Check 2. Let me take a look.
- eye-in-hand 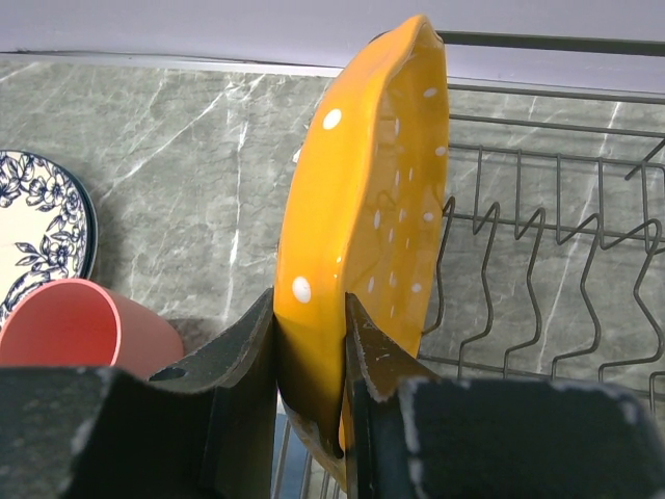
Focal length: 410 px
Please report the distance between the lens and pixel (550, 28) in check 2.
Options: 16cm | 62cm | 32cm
32cm

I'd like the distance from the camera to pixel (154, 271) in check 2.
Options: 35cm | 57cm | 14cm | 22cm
35cm

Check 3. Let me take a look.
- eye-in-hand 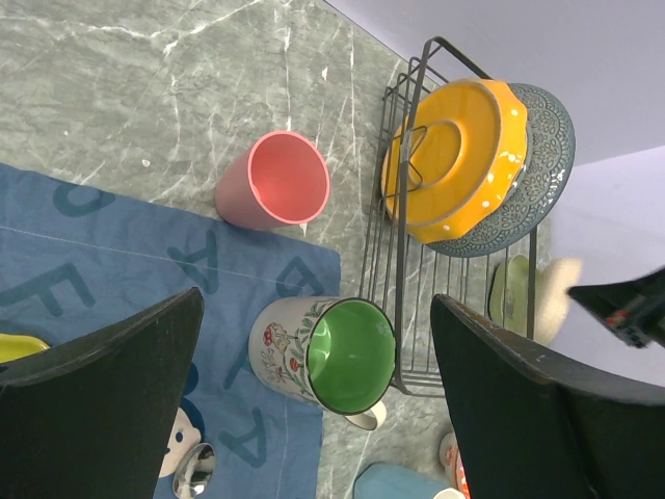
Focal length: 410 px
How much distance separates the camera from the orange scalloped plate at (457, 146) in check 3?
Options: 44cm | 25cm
44cm

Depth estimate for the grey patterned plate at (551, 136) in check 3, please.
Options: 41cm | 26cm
41cm

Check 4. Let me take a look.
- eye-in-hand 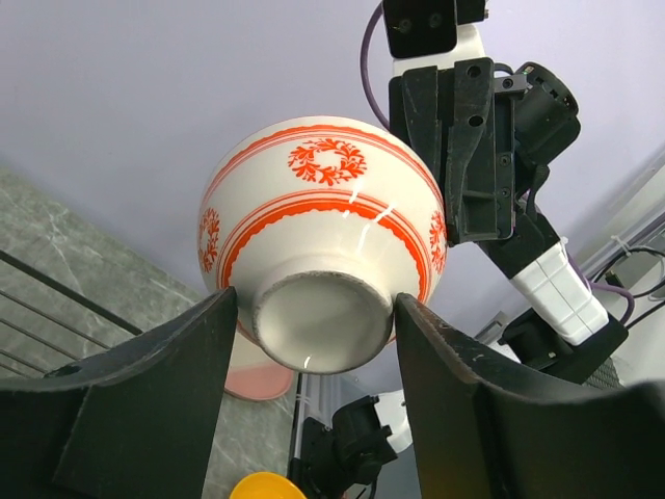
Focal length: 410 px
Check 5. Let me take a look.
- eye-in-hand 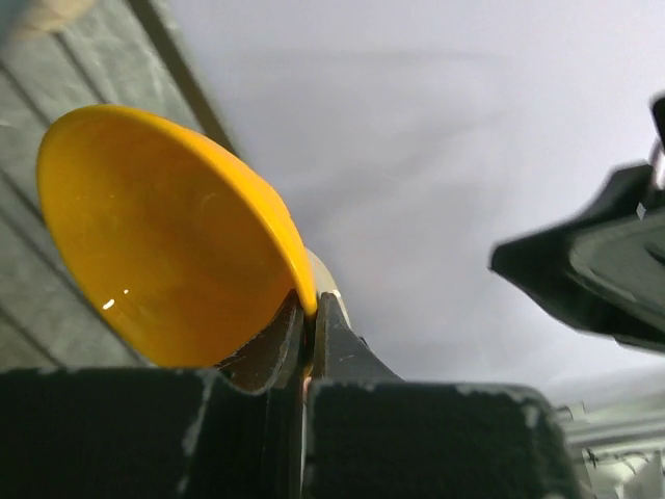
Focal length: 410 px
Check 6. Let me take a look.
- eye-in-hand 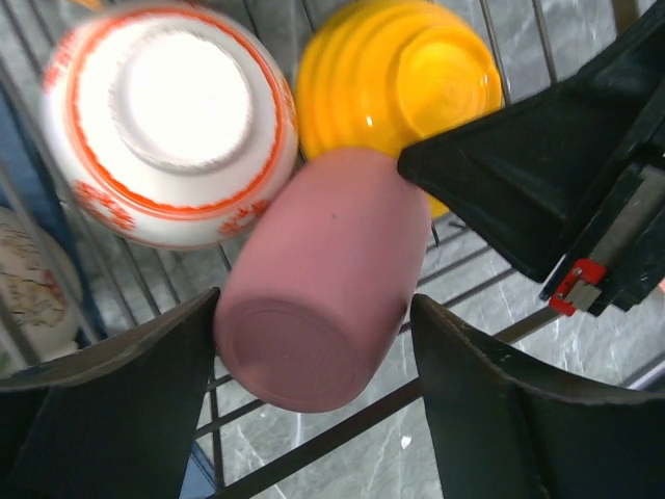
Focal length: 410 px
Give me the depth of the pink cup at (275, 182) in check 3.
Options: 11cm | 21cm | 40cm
40cm

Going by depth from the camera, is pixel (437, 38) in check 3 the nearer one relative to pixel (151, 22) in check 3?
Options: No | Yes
No

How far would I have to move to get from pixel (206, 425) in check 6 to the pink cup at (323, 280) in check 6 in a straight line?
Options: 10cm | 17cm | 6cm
17cm

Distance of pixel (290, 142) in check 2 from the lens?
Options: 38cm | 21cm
38cm

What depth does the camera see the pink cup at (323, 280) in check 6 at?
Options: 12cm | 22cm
12cm

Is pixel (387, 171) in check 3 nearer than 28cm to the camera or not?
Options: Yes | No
No

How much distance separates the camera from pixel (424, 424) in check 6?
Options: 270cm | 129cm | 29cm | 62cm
29cm

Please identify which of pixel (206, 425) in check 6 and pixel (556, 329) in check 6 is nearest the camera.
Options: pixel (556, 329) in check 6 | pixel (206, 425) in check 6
pixel (206, 425) in check 6

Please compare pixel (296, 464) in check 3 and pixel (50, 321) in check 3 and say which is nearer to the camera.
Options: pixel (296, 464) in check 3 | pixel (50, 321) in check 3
pixel (50, 321) in check 3

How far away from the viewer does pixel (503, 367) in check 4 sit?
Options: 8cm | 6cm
8cm

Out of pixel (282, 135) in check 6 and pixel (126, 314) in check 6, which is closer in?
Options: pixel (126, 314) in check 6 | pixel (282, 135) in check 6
pixel (282, 135) in check 6

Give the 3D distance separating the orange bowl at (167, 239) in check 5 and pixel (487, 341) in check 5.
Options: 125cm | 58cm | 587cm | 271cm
58cm

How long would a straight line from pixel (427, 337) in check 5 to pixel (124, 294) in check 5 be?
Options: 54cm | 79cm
54cm

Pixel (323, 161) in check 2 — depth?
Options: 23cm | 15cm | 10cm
10cm

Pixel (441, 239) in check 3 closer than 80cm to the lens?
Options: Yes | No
Yes

